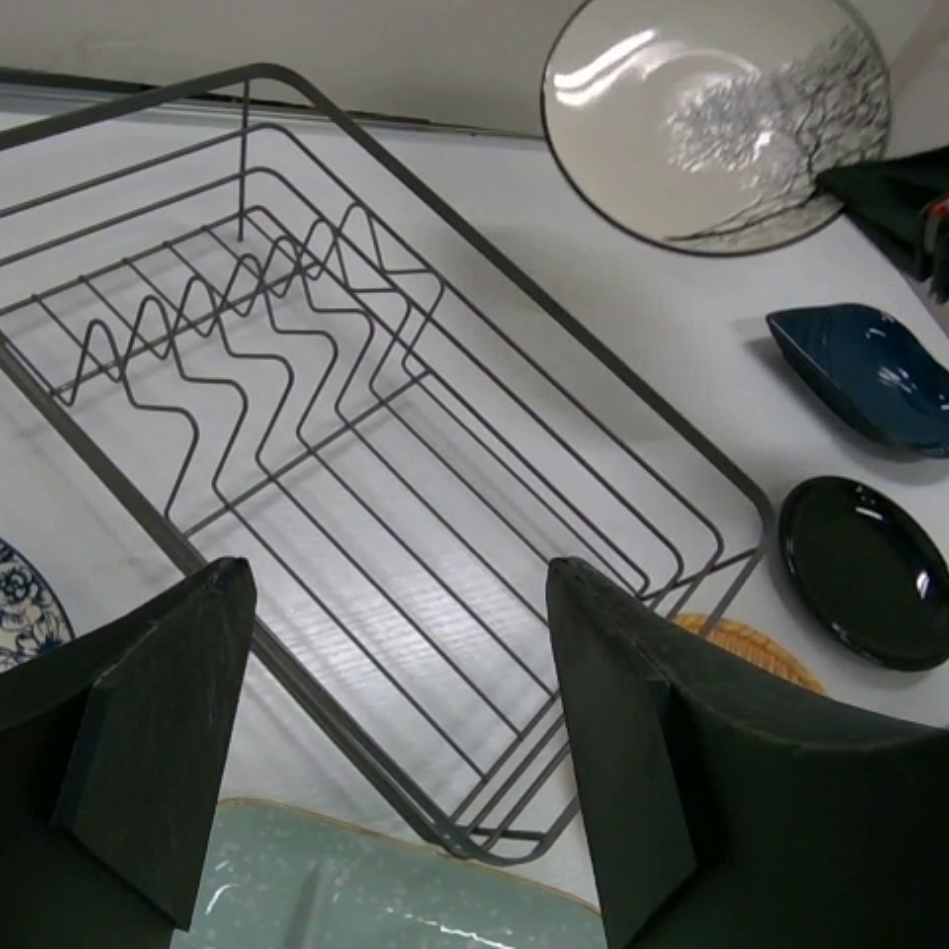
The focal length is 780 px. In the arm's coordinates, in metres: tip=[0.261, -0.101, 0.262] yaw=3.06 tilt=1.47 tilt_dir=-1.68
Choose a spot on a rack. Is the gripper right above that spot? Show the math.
Rack: at (348, 416)
Spot straight below the gripper: (255, 806)
Error right in the image ≈ 0.032 m
Error up in the image ≈ 0.231 m
Image right, in the arm's axes = (cos(yaw), sin(yaw)) = (cos(3.06), sin(3.06)) = (-0.997, 0.082)
Image up, in the arm's axes = (-sin(yaw), cos(yaw)) = (-0.082, -0.997)
Move = error right × image right + error up × image up = 0.032 × (-0.997, 0.082) + 0.231 × (-0.082, -0.997) = (-0.051, -0.228) m
Target = tip + move = (0.261, -0.101) + (-0.051, -0.228) = (0.210, -0.329) m
Distance to move = √((-0.051)² + (-0.228)²) = 0.234 m
Lined up (within 0.02 m)? 0.234 ≥ 0.02, so no
